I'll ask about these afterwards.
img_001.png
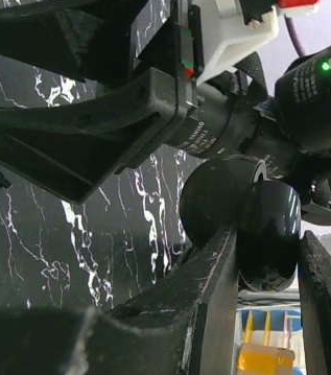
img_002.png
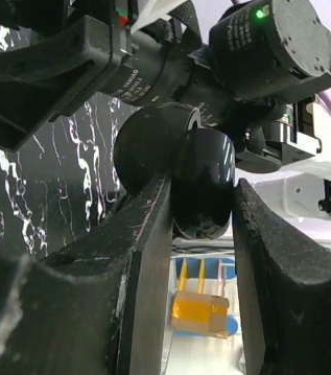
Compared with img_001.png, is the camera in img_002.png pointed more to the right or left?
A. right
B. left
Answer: A.
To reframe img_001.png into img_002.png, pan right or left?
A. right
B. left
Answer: A.
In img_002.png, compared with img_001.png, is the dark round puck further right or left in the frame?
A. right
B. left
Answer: B.
